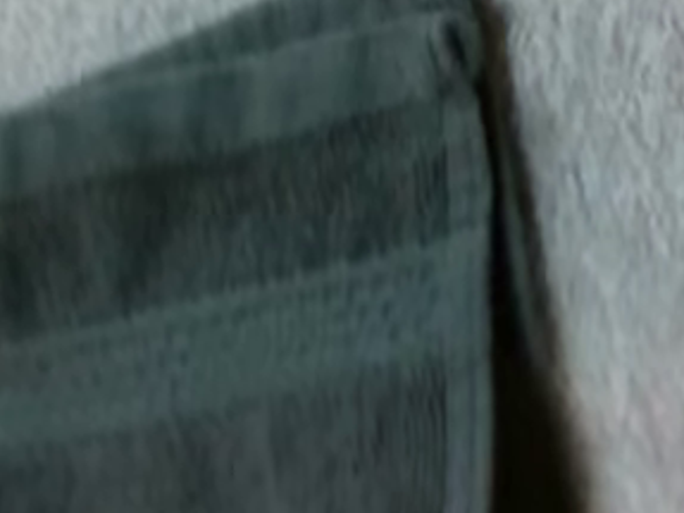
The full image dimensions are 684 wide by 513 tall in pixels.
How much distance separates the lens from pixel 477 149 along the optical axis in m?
0.271

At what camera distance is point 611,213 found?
260 millimetres

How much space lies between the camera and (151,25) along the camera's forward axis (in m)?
0.326

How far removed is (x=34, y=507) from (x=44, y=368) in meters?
0.031

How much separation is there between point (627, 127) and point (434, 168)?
3.9cm

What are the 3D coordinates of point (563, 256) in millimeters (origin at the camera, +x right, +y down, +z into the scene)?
(41, 0, 265)

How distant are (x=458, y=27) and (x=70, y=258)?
0.354 feet

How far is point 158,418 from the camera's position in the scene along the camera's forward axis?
31.3 cm

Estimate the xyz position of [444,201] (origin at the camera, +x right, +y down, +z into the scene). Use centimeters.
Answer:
(2.0, -1.0, 27.5)

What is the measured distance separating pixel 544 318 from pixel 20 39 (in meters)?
0.155

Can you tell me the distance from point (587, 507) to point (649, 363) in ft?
0.094

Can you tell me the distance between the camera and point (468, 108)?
0.273 metres

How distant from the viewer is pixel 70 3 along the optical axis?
0.341 m

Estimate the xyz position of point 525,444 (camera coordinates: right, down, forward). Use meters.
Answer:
(0.034, 0.035, 0.269)

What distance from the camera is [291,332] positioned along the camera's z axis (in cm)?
29.1

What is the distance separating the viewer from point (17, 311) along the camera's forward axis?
0.339 m

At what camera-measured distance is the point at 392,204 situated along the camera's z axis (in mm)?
281

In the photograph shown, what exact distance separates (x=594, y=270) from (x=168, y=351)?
9.8cm
